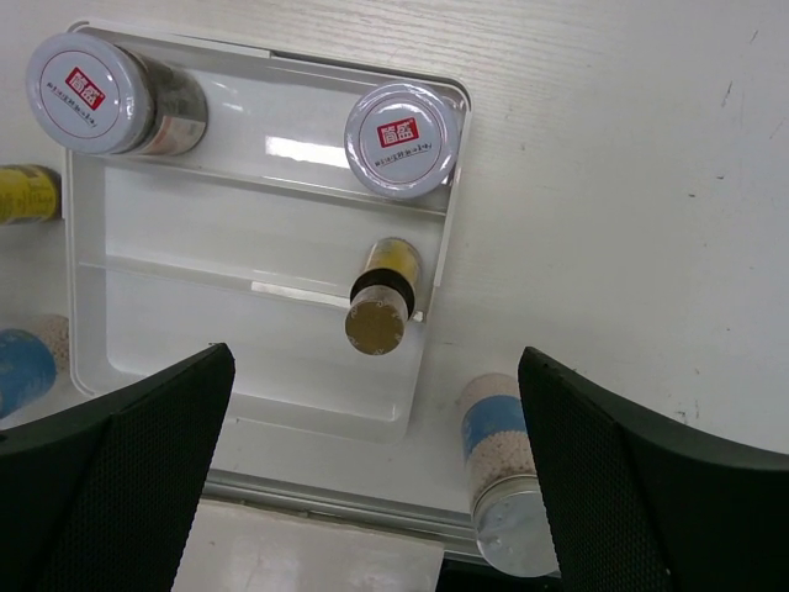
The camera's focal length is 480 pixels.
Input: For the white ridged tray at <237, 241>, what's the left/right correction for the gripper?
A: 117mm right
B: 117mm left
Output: B
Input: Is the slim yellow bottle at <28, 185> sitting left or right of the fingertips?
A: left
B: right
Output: A
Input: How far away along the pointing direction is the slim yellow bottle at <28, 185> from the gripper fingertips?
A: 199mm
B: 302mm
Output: A
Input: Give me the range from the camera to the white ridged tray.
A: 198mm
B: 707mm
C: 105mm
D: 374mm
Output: D
